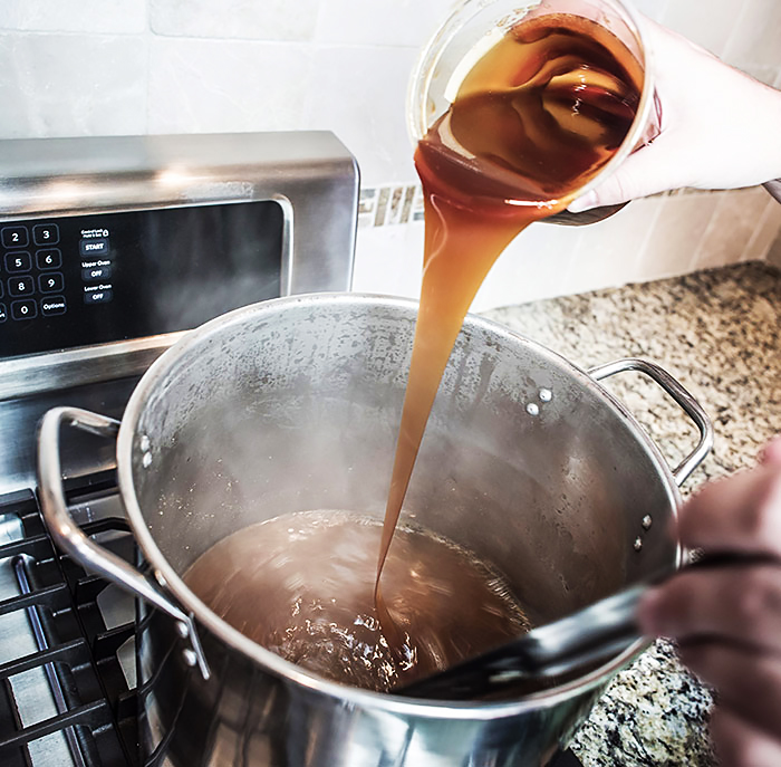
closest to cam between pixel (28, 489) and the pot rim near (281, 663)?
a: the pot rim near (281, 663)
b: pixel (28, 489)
a
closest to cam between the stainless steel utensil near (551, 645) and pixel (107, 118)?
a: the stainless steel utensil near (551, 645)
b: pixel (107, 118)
a
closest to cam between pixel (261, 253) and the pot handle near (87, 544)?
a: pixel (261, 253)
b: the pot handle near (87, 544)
b
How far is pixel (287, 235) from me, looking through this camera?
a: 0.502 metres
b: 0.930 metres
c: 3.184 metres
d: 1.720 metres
b
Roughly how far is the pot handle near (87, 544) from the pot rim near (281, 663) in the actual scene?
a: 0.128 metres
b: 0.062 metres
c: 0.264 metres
a
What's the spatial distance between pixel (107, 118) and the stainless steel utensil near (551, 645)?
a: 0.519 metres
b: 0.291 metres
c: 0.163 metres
a
